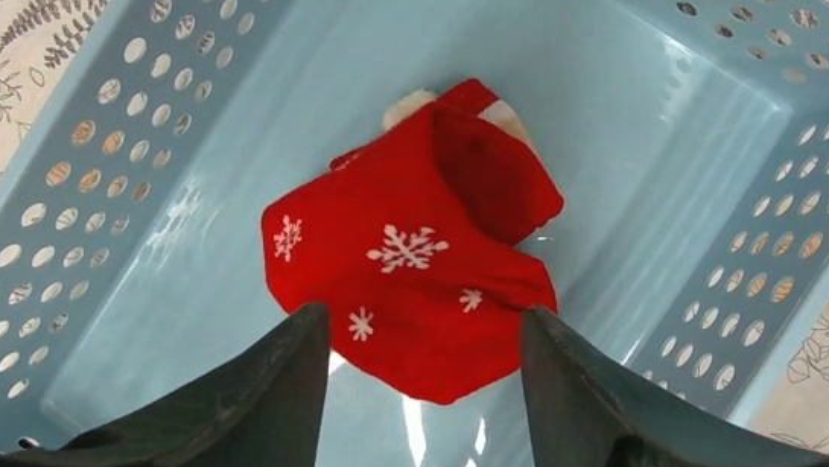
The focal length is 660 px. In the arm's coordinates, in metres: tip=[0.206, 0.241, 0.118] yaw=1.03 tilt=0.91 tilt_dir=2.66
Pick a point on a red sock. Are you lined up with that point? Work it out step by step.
Red sock: pixel (416, 262)
Going straight down, the gripper lands at: (441, 300)
Error right in the image ~ -0.008 m
Error up in the image ~ 0.013 m
Image right, in the arm's axes = (cos(yaw), sin(yaw)) = (cos(1.03), sin(1.03)) = (0.515, 0.857)
Image up, in the arm's axes = (-sin(yaw), cos(yaw)) = (-0.857, 0.515)
Move = error right * image right + error up * image up = -0.008 * (0.515, 0.857) + 0.013 * (-0.857, 0.515) = (-0.015, 0.000) m
Target = tip + move = (0.206, 0.241) + (-0.015, 0.000) = (0.191, 0.241) m
Length of the move = sqrt((-0.015)**2 + 0.000**2) = 0.015 m
Lined up (within 0.02 m)? 0.015 < 0.02, so yes
